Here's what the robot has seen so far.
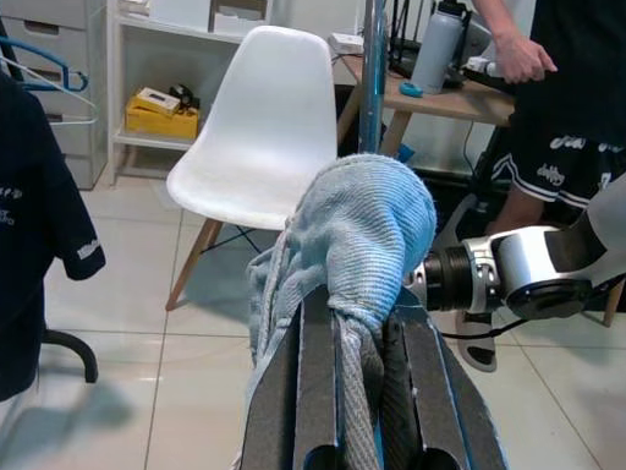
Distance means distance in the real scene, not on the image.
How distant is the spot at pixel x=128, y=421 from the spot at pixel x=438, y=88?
The real-world distance between the spot at pixel x=438, y=88 and the spot at pixel x=128, y=421 is approximately 105.1 cm.
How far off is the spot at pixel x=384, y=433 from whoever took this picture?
The spot at pixel x=384, y=433 appears at a camera distance of 7.7 cm.
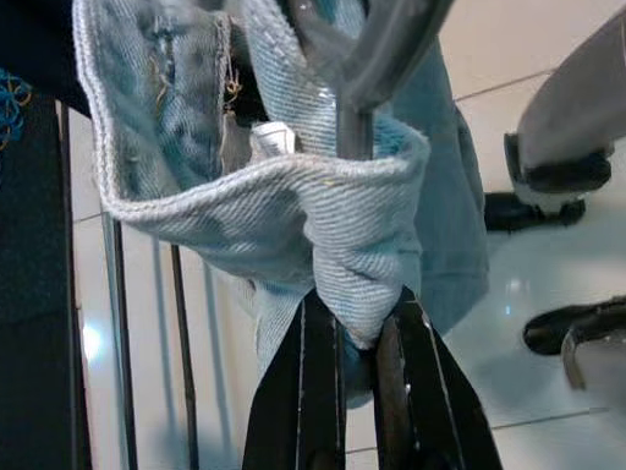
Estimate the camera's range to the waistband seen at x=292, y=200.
From the lens, the waistband seen at x=292, y=200 is about 7.5 cm away.
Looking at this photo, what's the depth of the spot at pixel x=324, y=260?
Measured from the camera, the spot at pixel x=324, y=260 is 8.1 cm away.
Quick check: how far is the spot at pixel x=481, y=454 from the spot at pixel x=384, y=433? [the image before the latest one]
Between the spot at pixel x=481, y=454 and the spot at pixel x=384, y=433, the distance is 1.6 cm.
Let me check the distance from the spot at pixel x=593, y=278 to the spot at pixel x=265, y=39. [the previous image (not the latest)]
As the crow flies, the spot at pixel x=593, y=278 to the spot at pixel x=265, y=39 is 110.0 cm.
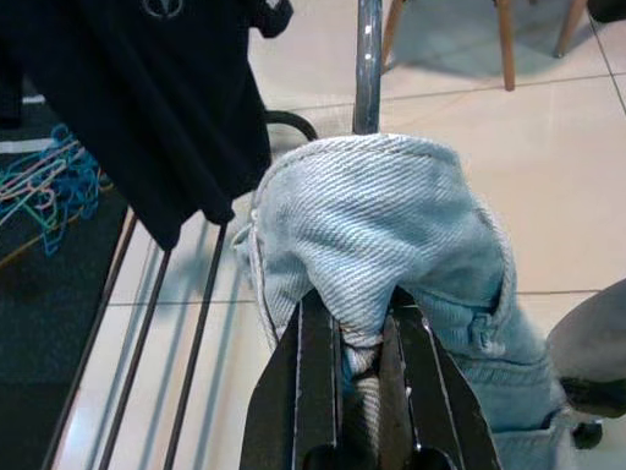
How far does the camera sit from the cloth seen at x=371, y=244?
The distance from the camera to the cloth seen at x=371, y=244 comes out to 8.5 cm.
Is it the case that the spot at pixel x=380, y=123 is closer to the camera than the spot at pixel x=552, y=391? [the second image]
yes
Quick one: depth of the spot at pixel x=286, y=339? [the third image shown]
The distance from the camera to the spot at pixel x=286, y=339 comes out to 8.4 cm.
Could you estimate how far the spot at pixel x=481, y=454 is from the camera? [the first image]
Measured from the camera, the spot at pixel x=481, y=454 is 6.6 cm away.
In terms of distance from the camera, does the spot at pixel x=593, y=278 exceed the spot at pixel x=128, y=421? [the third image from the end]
no
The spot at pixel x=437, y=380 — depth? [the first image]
Relative to the camera, the spot at pixel x=437, y=380 sits at a depth of 7.4 cm.
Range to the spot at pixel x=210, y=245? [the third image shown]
The spot at pixel x=210, y=245 appears at a camera distance of 109.3 cm.
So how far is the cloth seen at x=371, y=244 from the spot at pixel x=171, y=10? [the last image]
The cloth seen at x=371, y=244 and the spot at pixel x=171, y=10 sit about 68.3 cm from each other.
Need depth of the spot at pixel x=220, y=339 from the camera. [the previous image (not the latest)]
Along the camera's viewing axis, the spot at pixel x=220, y=339 is 89.7 cm out.
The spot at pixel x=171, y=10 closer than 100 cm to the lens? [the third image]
yes
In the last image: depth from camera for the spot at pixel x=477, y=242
The range from the camera to the spot at pixel x=477, y=242 is 10.7 cm.
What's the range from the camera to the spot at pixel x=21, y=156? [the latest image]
Relative to the camera, the spot at pixel x=21, y=156 sits at a depth of 128.4 cm.
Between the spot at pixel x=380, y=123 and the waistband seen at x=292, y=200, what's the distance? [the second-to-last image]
The vector from the spot at pixel x=380, y=123 to the waistband seen at x=292, y=200 has a length of 1.7 cm.
